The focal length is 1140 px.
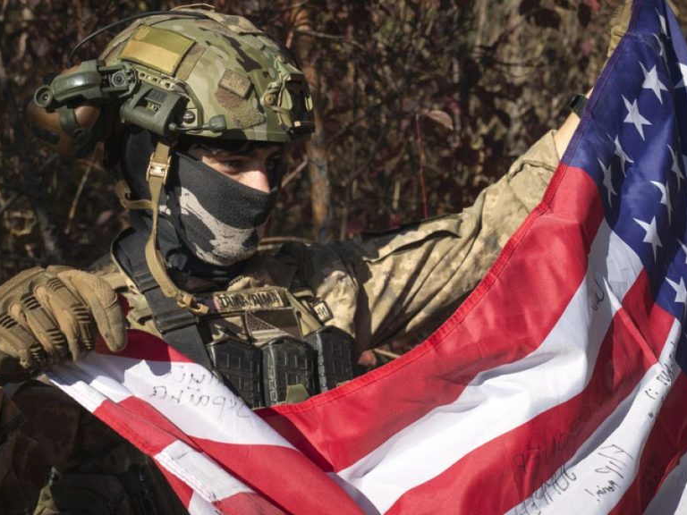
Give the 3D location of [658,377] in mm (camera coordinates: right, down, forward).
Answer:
(847, 323, 3069)

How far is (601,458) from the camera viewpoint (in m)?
2.88

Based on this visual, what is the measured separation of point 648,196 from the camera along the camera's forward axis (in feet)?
11.0

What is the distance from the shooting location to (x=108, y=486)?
279 centimetres

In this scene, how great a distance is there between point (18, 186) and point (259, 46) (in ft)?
6.78

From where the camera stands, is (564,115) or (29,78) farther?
(564,115)

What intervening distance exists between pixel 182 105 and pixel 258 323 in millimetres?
621

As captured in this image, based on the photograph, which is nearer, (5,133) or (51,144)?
(51,144)

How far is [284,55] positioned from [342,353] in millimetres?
866

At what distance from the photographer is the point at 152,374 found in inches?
100

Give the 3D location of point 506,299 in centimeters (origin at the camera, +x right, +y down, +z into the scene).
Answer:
(43, 11, 298)

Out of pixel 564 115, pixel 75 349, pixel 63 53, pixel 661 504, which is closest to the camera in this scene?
pixel 75 349

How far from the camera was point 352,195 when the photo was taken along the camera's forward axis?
570cm

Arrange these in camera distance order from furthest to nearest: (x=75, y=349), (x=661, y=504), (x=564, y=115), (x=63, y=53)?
(x=564, y=115) > (x=63, y=53) > (x=661, y=504) > (x=75, y=349)

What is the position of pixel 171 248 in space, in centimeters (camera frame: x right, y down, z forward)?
(-48, -3, 318)

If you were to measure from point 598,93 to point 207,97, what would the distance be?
120 cm

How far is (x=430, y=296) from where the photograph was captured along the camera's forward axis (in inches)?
135

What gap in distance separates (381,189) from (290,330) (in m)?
2.65

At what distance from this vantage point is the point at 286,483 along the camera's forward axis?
8.11ft

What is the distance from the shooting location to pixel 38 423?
2680mm

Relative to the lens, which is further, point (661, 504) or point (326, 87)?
point (326, 87)

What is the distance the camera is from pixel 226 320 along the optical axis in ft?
10.2

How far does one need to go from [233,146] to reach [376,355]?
2160 millimetres
